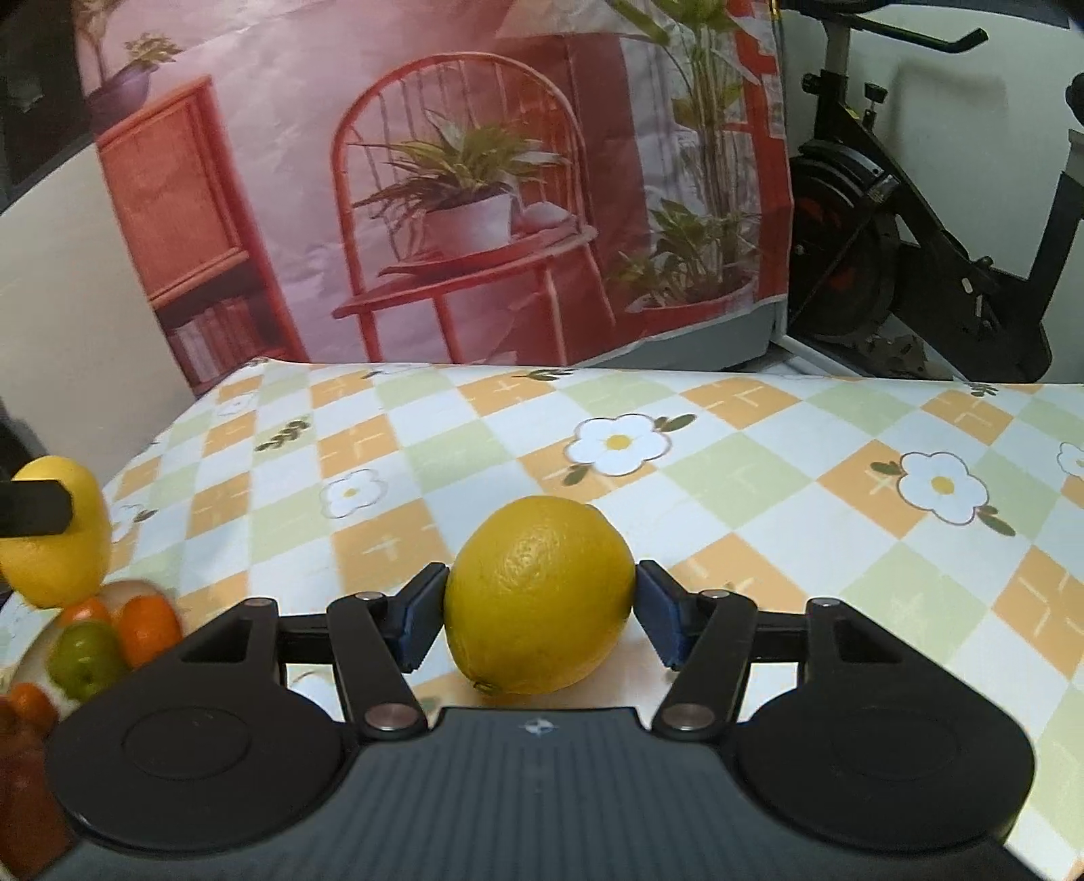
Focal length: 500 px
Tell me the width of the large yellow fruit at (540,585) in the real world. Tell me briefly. Approximately 48 millimetres.
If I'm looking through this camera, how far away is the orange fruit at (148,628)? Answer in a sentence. The camera is 166 millimetres from the orange fruit at (148,628).
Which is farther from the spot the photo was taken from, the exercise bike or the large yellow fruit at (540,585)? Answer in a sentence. I'd go with the exercise bike.
